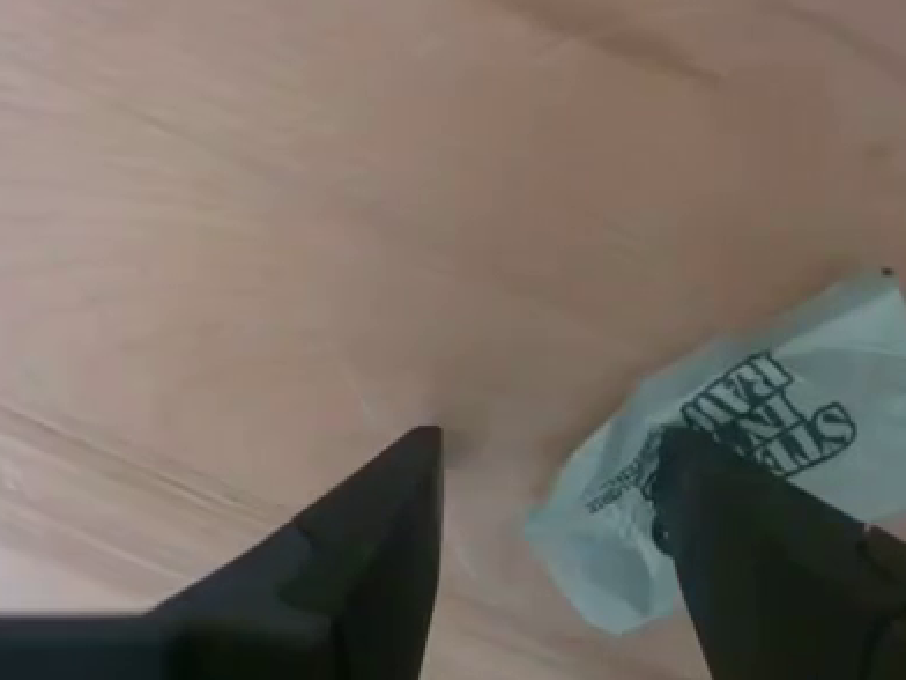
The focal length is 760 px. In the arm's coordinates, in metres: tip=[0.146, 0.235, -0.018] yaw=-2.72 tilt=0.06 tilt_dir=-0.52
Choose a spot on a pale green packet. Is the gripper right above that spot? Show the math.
Pale green packet: pixel (819, 394)
Spot straight below the gripper: (567, 456)
Gap right in the picture ≈ 0.033 m
Gap up in the picture ≈ 0.012 m
Picture right, in the arm's axes = (cos(yaw), sin(yaw)) = (cos(-2.72), sin(-2.72)) = (-0.912, -0.409)
Picture up, in the arm's axes = (-sin(yaw), cos(yaw)) = (0.409, -0.912)
Move = gap right * picture right + gap up * picture up = 0.033 * (-0.912, -0.409) + 0.012 * (0.409, -0.912) = (-0.025, -0.024) m
Target = tip + move = (0.146, 0.235) + (-0.025, -0.024) = (0.121, 0.211) m
Distance to move = sqrt((-0.025)^2 + (-0.024)^2) = 0.035 m
Lined up (within 0.02 m)? 0.035 >= 0.02, so no
